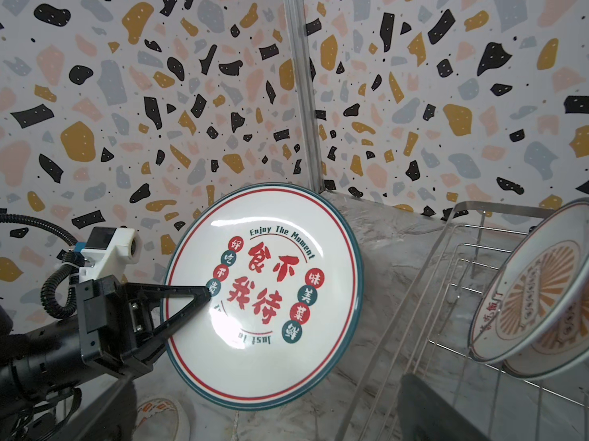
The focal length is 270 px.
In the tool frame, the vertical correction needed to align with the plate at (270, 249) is 2 in down.
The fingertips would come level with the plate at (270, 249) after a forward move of 7 in.
